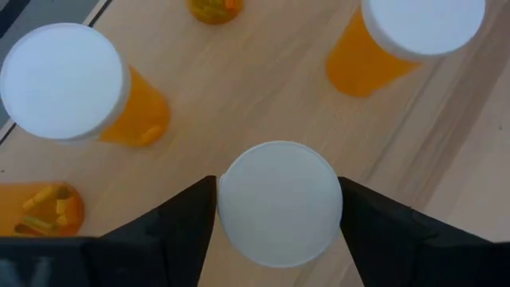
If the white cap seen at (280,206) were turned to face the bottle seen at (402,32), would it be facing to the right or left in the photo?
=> right
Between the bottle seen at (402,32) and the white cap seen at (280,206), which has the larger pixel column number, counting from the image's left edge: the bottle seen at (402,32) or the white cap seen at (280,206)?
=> the bottle
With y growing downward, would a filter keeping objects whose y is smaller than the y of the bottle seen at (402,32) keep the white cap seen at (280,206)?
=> no
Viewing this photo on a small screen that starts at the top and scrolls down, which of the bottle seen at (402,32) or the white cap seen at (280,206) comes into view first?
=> the bottle
